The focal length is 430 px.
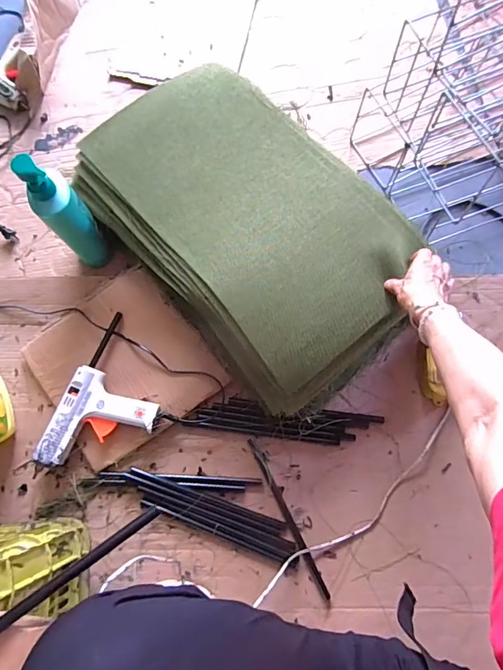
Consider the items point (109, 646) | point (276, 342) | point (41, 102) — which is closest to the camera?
point (109, 646)

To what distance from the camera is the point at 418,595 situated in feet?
2.093

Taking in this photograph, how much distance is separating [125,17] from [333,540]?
120.0 cm

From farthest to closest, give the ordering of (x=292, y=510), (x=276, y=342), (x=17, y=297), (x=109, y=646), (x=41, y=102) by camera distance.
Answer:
(x=41, y=102) > (x=17, y=297) > (x=292, y=510) > (x=276, y=342) > (x=109, y=646)

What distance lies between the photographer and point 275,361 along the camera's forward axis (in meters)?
0.631

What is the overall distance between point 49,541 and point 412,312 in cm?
58.4

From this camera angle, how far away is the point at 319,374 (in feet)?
2.098

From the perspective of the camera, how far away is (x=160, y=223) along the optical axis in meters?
0.697

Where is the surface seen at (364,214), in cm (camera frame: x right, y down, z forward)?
(17.9, -19.2, 68.1)

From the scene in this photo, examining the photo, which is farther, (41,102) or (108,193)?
(41,102)

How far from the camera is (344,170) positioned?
71.9 centimetres

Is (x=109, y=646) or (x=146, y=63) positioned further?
(x=146, y=63)

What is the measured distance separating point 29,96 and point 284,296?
2.453ft

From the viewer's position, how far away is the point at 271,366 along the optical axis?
0.628 m

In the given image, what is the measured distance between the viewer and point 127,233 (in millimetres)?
725

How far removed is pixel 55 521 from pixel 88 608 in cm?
44.1

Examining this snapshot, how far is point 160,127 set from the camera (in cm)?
76.3

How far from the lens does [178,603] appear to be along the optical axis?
0.326 meters

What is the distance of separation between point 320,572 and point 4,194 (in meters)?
0.929

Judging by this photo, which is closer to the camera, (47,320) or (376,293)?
(376,293)

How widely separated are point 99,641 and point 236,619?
0.117 metres

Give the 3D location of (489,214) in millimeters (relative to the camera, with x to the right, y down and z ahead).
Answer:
(462, -233, 829)

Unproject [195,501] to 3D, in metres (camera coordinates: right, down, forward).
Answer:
(-0.093, 0.275, 0.704)
